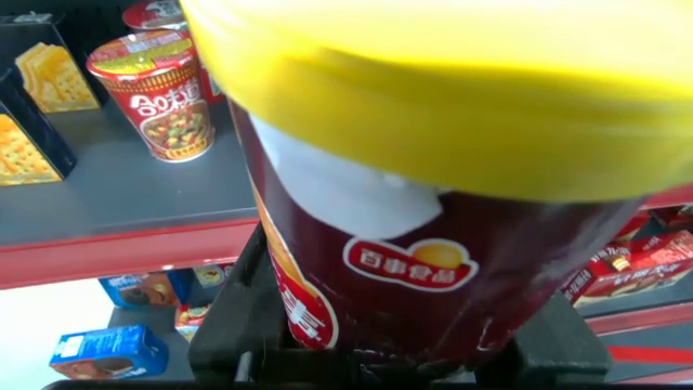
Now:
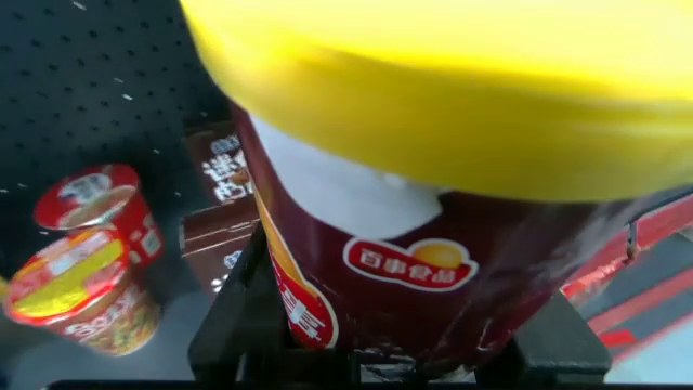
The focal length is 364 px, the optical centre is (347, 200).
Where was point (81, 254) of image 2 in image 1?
[156, 43]
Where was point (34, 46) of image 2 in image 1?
out of view
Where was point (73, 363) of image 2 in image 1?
[132, 159]
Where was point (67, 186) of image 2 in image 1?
[153, 3]
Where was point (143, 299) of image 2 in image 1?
[202, 107]
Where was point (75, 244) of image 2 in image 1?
[152, 37]
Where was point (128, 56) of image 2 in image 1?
out of view
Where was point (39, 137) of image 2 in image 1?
out of view
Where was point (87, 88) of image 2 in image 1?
out of view
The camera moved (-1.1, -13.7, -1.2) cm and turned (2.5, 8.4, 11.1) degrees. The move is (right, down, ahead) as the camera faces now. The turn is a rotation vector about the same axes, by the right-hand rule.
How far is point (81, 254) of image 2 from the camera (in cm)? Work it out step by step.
Same point in image 1: (156, 43)
Lens distortion: small
Without the rotation = (156, 43) rotated by (-2.5, -8.4, -11.1) degrees = (57, 95)
Parallax in y = 95 − 254 = -159 px
Pixels from centre = 95 − 200 = -105 px
Depth = (focal length × move down − pixels from centre × move ahead) ÷ parallax = (364 × (-13.7) − (-105) × (-1.2)) ÷ (-159) = (-4986.8 − 126) ÷ (-159) = -5112.8 ÷ (-159) = 32.2 cm
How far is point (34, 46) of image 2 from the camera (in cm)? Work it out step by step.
Same point in image 1: out of view, so can't triangulate
Depth by eye ≈ 33.9 cm
